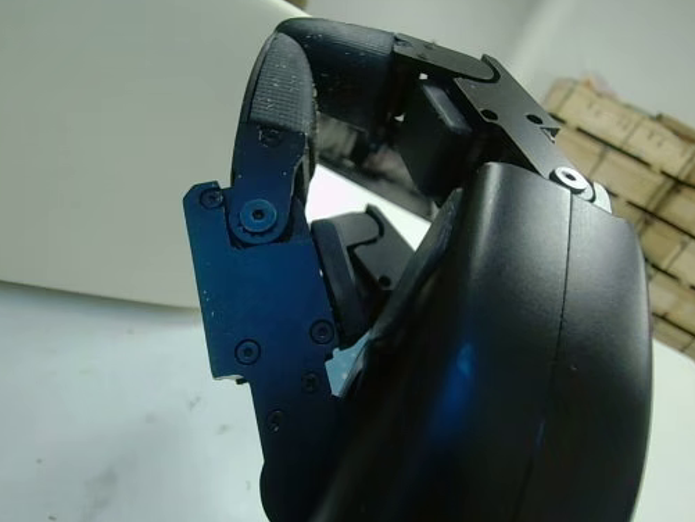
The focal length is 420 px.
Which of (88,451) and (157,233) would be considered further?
(157,233)

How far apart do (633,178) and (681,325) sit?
933 millimetres

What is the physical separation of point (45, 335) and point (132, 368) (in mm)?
39

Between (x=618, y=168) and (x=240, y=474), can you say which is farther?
(x=618, y=168)

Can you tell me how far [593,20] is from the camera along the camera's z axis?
2439 mm

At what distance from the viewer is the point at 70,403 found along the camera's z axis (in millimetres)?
162

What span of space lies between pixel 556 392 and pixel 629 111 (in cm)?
296.0

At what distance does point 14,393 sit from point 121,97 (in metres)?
0.12

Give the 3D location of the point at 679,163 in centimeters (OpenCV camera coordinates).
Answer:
(191.8, -56.6, 236.6)

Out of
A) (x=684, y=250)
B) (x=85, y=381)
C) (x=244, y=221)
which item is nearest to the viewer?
(x=244, y=221)

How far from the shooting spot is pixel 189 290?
0.22 meters

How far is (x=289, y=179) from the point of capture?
0.259 feet

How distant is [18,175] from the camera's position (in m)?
0.17

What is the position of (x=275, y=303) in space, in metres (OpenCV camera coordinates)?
(-0.013, 0.008, 0.075)

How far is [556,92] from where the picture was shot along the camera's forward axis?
255.6cm

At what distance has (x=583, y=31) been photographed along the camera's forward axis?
8.084 ft

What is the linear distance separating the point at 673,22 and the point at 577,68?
538mm

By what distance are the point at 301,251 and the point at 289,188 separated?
1.2 cm

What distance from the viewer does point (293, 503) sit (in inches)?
2.70

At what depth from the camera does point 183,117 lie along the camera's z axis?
0.17 metres

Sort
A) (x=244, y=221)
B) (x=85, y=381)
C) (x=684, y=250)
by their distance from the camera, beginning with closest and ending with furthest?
(x=244, y=221) < (x=85, y=381) < (x=684, y=250)

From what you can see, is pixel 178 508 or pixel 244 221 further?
pixel 178 508

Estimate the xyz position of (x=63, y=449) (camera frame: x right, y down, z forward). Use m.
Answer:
(-0.099, 0.066, 0.147)
